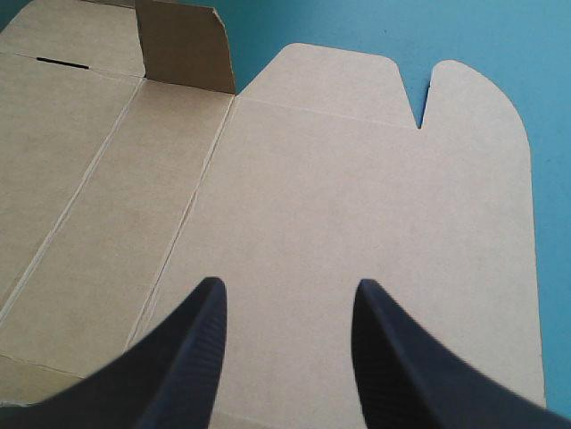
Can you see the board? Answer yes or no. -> Yes.
